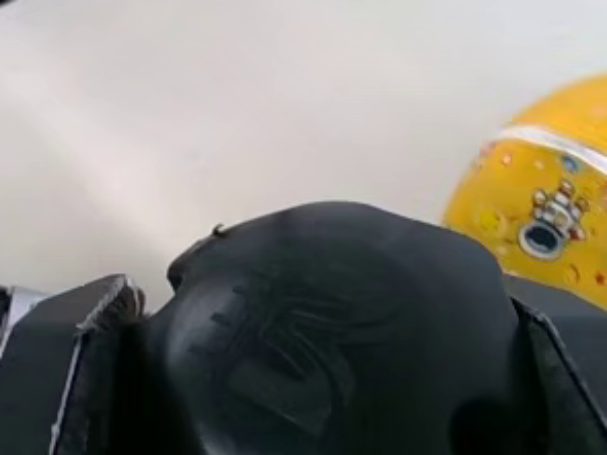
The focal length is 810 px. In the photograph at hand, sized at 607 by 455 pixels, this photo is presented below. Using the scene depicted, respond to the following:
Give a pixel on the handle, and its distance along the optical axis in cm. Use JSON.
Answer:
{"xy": [324, 398], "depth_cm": 7.3}

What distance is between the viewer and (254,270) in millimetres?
84

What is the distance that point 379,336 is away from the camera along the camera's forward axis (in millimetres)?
77

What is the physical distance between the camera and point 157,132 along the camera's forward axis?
1.927ft

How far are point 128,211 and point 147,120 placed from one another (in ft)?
0.310

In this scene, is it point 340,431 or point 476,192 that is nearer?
point 340,431

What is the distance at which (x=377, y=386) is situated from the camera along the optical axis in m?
0.074

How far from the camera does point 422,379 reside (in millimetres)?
75

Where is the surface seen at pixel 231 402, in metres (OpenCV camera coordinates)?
(-0.007, 0.016, 0.073)

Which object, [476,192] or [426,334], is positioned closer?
[426,334]

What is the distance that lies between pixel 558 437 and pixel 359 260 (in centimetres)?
2.5

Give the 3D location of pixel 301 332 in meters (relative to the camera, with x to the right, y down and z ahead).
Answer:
(0.000, 0.010, 0.077)

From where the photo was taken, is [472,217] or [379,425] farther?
[472,217]

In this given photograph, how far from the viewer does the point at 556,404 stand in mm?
76

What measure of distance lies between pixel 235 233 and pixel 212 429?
0.088ft

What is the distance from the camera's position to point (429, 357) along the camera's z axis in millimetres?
76

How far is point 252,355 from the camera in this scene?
7.6 centimetres
